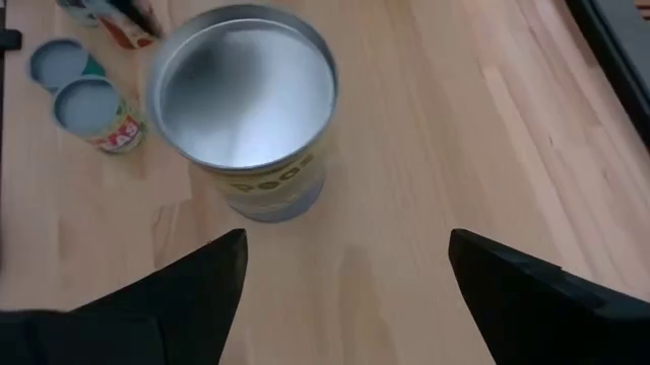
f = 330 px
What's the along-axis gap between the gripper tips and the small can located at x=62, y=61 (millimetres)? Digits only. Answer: 290
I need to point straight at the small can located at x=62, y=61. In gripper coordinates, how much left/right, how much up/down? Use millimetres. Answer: left: 299, then up: 58
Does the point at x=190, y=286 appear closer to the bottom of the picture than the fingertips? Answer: yes
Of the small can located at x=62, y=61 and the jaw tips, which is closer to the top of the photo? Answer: the small can located at x=62, y=61
